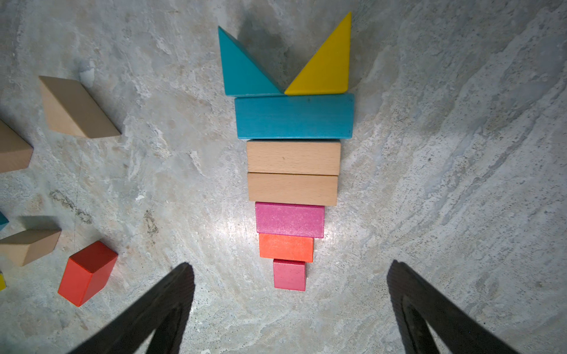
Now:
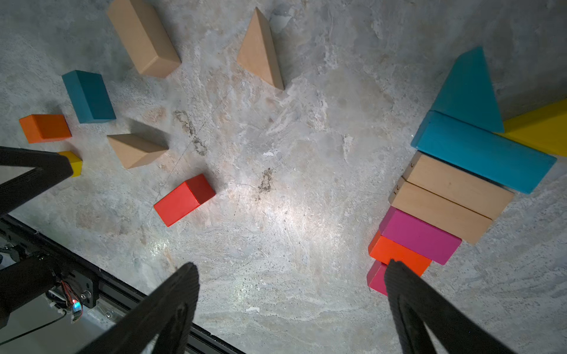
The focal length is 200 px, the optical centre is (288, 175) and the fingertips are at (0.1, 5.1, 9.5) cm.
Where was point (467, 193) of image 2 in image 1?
[302, 161]
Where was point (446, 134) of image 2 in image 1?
[251, 114]
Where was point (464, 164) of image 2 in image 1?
[283, 134]
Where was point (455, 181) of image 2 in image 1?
[286, 154]
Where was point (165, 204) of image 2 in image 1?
[65, 285]
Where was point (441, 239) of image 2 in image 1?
[307, 213]
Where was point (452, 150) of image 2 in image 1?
[264, 126]
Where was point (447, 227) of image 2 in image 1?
[305, 199]
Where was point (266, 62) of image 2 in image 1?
[70, 120]
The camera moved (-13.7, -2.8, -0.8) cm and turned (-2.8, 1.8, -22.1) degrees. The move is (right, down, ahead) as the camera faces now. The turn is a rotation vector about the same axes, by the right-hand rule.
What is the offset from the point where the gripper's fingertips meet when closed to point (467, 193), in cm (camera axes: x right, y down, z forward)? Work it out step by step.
Match in image 1: (302, 161)
Lens distortion: small
Corrected for the turn = (302, 161) rotated by (2.8, -1.8, 22.1) degrees = (302, 157)
Parallax in x = 302 - 467 = -165 px
Pixels from centre = 302 - 288 = 14 px
Depth = (focal length × move right - pixels from centre × move ahead) / parallax = (200 × (-13.7) - 14 × (-0.8)) / (-165) = (-2740 - (-11.2)) / (-165) = -2728.8 / (-165) = 16.5 cm
Right of the camera = (x - centre x) × depth / focal length = (467 - 288) × 16.5 / 200 = 14.8 cm
Down from the camera = (y - centre y) × depth / focal length = (193 - 175) × 16.5 / 200 = 1.5 cm
Offset = (right, down, depth) - fingertips = (14.8, 1.5, 16.5) - (0.1, 5.1, 9.5) = (14.7, -3.6, 7.0) cm
Between the fingers? no
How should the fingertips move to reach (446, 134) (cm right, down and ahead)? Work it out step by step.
Match in image 1: (251, 114)
Lens distortion: small
Corrected for the turn = (251, 114) rotated by (2.8, -1.8, 22.1) degrees = (272, 92)
Parallax in x = 272 - 446 = -174 px
Pixels from centre = 272 - 288 = -16 px
Depth = (focal length × move right - pixels from centre × move ahead) / parallax = (200 × (-13.7) - (-16) × (-0.8)) / (-174) = (-2740 - 12.8) / (-174) = -2752.8 / (-174) = 15.8 cm
Right of the camera ≈ 12.5 cm
Down from the camera ≈ -3.0 cm
Offset = (right, down, depth) - fingertips = (12.5, -3.0, 15.8) - (0.1, 5.1, 9.5) = (12.4, -8.1, 6.3) cm
Between the fingers? no
